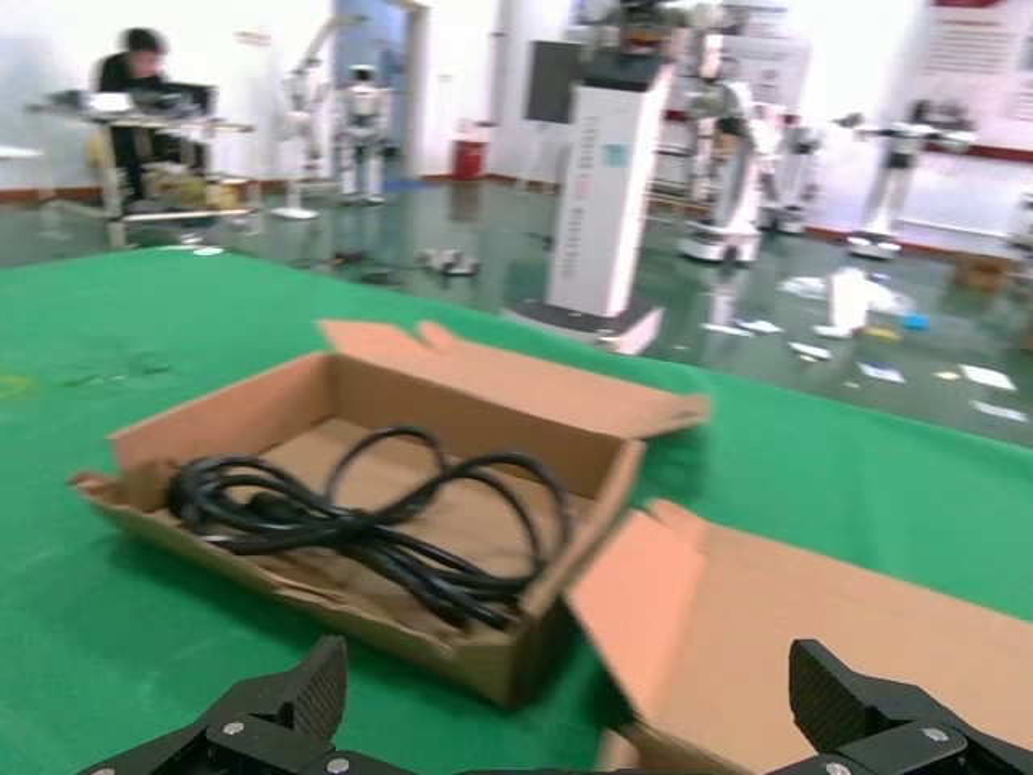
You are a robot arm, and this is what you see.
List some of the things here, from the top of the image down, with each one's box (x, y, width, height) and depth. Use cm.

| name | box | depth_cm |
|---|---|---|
| white humanoid robot | [334, 65, 57, 140] | 555.2 |
| white humanoid robot | [680, 81, 101, 182] | 516.3 |
| white humanoid robot | [839, 102, 136, 158] | 591.8 |
| white humanoid robot | [762, 124, 63, 110] | 645.0 |
| red trash bin | [454, 140, 33, 41] | 693.1 |
| white robot base | [271, 207, 49, 14] | 523.5 |
| white robot base | [770, 207, 35, 29] | 658.1 |
| white robot base | [680, 223, 80, 42] | 520.2 |
| white robot base | [847, 231, 54, 29] | 622.6 |
| white robot base | [504, 299, 161, 56] | 253.7 |
| blue plastic object | [904, 313, 26, 18] | 424.3 |
| open cardboard box | [76, 321, 633, 383] | 46.6 |
| white paper sheet | [859, 363, 46, 21] | 326.2 |
| white paper sheet | [960, 365, 57, 27] | 337.7 |
| black power cable | [166, 426, 407, 204] | 34.8 |
| open cardboard box | [568, 502, 465, 273] | 29.1 |

